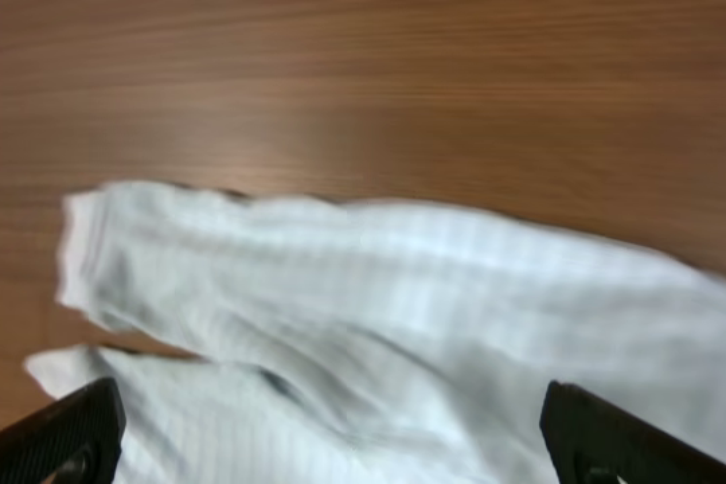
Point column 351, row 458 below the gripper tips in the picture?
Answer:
Yes
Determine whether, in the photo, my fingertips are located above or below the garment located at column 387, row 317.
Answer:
Below
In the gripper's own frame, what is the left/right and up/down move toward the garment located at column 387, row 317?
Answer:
Right by 19mm, then down by 37mm
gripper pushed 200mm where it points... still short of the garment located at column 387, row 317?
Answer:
No
